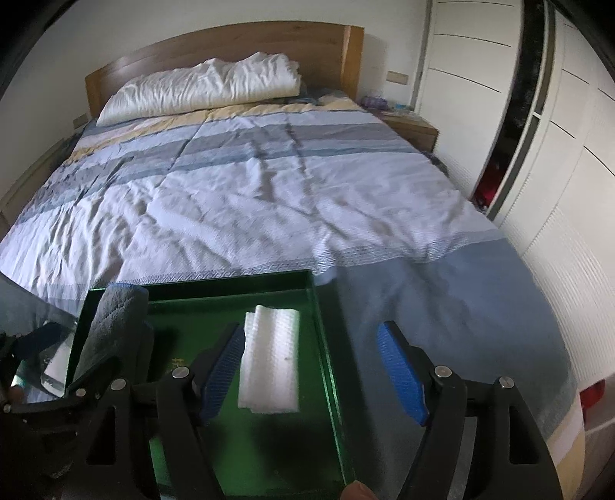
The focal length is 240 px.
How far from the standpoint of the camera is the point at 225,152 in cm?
48.0

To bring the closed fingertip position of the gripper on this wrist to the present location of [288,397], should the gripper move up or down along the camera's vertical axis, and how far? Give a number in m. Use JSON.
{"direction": "down", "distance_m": 0.069}

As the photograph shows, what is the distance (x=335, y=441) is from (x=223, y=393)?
127 millimetres

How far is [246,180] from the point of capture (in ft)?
1.283

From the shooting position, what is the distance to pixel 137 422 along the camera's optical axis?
0.050 meters

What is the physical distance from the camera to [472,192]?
0.930 metres

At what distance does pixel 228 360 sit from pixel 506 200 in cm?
116.0

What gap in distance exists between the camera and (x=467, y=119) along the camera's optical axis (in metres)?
0.826

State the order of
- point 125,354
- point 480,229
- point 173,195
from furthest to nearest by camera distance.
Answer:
point 173,195
point 480,229
point 125,354

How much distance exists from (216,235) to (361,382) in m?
0.245

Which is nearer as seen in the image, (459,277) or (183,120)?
(459,277)

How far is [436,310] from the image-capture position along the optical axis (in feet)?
0.730

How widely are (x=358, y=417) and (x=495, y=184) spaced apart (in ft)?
3.863

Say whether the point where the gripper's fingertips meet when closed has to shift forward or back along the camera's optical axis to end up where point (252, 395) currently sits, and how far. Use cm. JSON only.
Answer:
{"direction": "forward", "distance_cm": 3.4}

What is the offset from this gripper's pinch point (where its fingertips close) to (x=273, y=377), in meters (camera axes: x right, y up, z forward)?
(-0.032, -0.055, 0.045)

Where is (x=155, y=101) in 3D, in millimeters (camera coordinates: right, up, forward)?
(-628, 646, 643)

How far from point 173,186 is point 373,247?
377mm

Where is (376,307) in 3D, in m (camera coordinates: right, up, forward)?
(0.064, -0.044, 0.228)

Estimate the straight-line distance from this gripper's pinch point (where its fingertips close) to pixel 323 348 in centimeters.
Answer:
6.3

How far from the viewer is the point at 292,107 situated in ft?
2.398

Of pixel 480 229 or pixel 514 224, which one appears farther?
pixel 514 224

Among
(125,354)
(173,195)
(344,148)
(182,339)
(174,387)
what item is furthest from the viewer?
(344,148)

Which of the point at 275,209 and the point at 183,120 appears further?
the point at 183,120

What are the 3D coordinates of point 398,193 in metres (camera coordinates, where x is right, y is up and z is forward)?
(0.143, 0.115, 0.369)

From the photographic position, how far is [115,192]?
38.6 centimetres

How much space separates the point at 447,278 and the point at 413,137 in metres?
1.119

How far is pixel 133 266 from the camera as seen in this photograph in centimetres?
26.2
